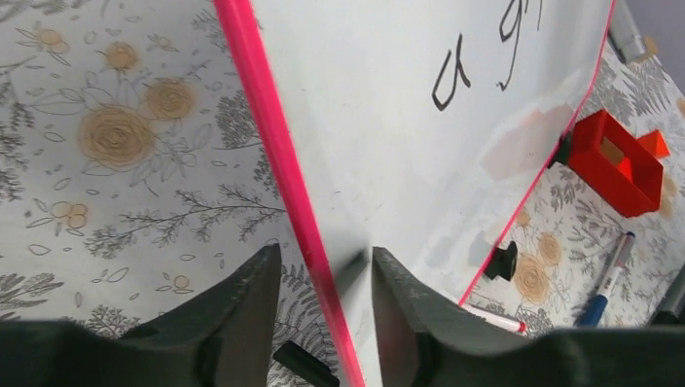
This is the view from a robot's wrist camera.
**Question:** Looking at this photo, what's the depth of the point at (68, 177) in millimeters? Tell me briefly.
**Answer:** Around 219 millimeters.

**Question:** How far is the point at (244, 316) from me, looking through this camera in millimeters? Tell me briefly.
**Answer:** Somewhere near 86 millimeters.

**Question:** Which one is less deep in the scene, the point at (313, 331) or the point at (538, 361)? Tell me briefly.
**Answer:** It looks like the point at (538, 361) is nearer.

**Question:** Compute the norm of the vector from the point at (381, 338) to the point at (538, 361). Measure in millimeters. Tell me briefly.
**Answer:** Roughly 83 millimeters.

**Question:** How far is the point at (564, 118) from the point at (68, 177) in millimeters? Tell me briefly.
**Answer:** My estimate is 387 millimeters.

